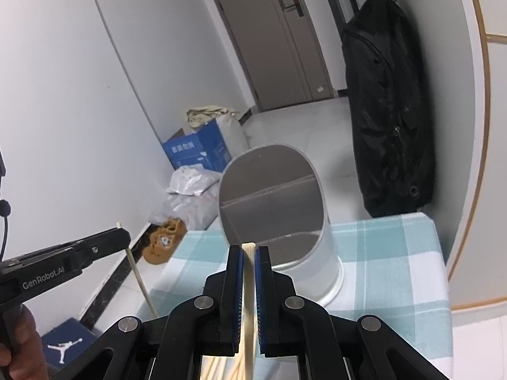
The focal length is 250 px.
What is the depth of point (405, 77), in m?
0.297
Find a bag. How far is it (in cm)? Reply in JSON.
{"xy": [387, 95], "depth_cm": 31.3}
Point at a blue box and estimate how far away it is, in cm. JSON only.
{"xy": [205, 147], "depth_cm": 136.9}
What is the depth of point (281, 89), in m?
2.382
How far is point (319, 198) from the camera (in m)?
0.231
